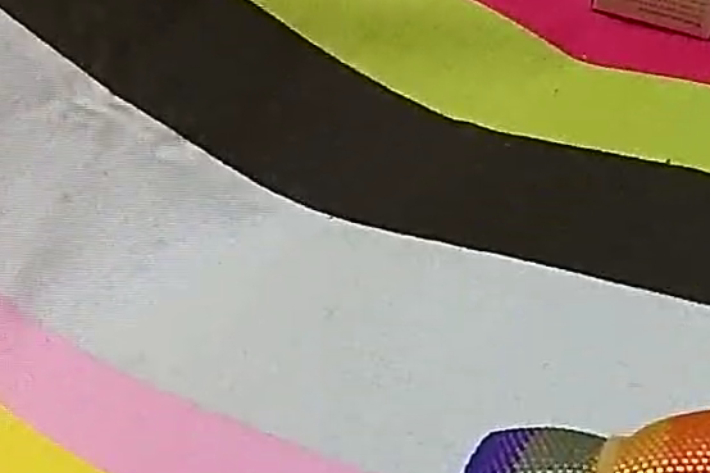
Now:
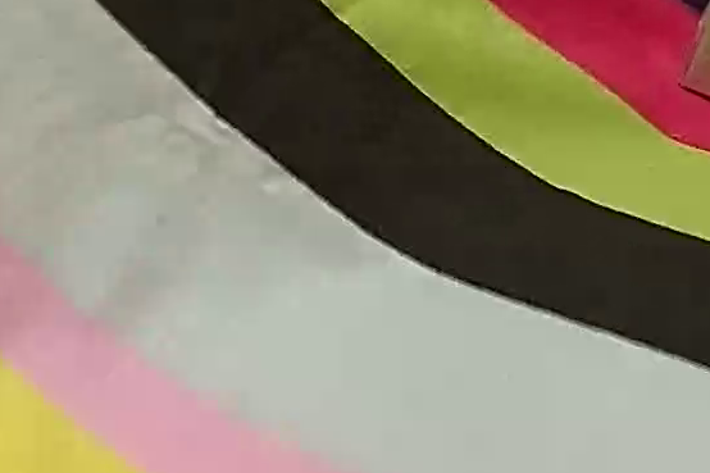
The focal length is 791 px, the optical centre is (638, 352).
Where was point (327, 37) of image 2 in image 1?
[215, 4]
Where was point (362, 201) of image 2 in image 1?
[257, 156]
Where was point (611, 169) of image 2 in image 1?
[513, 96]
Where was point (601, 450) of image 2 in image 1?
[485, 370]
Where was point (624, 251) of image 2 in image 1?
[522, 172]
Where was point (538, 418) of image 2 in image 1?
[422, 344]
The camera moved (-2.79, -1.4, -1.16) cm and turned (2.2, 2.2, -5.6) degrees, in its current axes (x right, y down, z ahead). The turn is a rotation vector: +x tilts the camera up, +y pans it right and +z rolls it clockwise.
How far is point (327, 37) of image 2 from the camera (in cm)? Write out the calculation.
Match in image 1: (215, 4)
Lens distortion: too large to triangulate
Estimated depth ≈ 18.4 cm
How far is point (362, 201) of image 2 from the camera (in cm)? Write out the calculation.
Match in image 1: (257, 156)
Lens distortion: too large to triangulate
Estimated depth ≈ 18.7 cm
